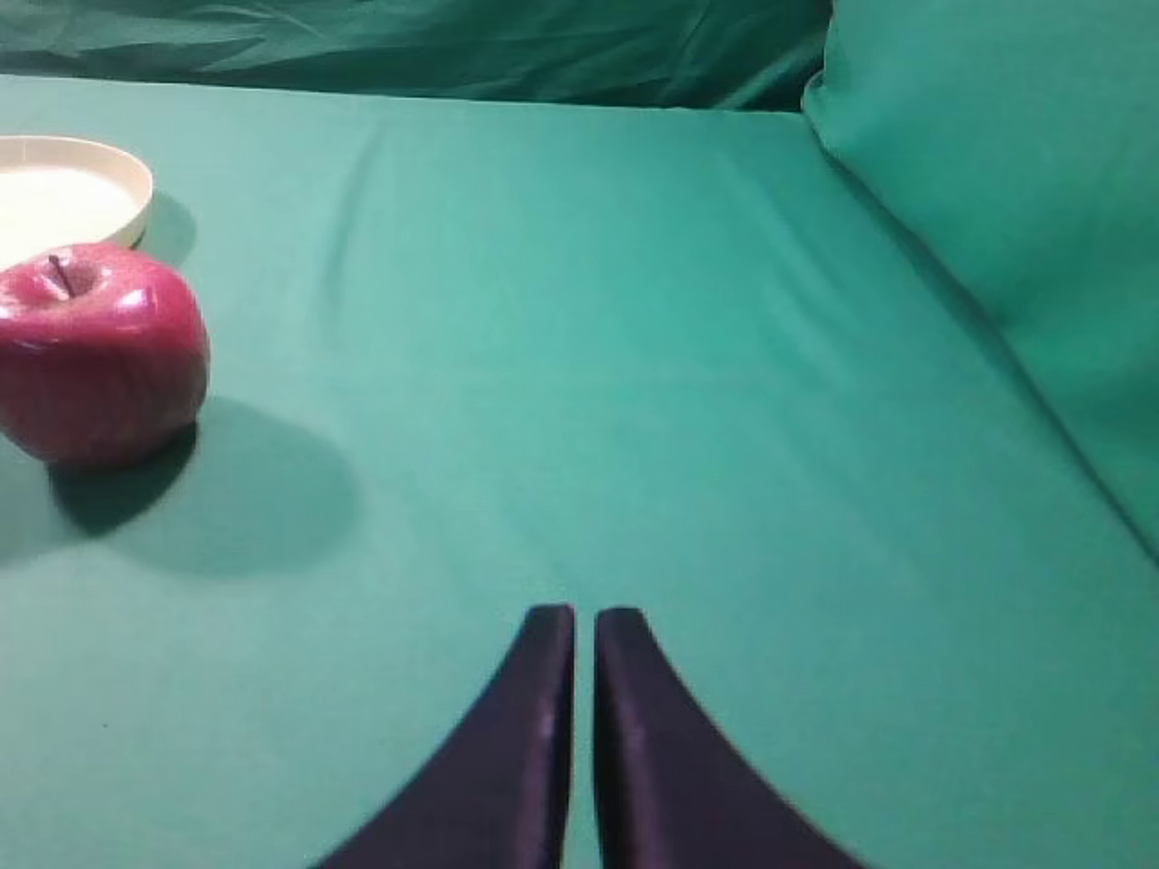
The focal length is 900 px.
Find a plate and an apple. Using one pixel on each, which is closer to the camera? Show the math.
Plate: at (69, 190), depth ≈ 50.7 cm
Apple: at (102, 326), depth ≈ 29.8 cm
Compare the depths: 29.8 < 50.7
Closer: apple
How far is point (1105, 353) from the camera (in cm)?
34.6
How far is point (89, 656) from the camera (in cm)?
27.3
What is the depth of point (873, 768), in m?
0.26
